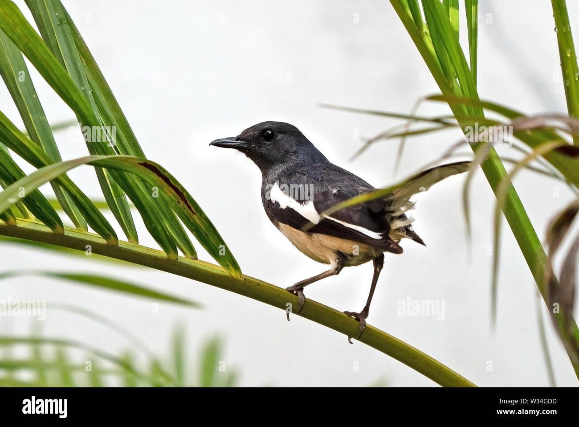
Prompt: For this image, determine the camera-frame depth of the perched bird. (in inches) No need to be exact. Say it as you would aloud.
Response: Twenty inches.

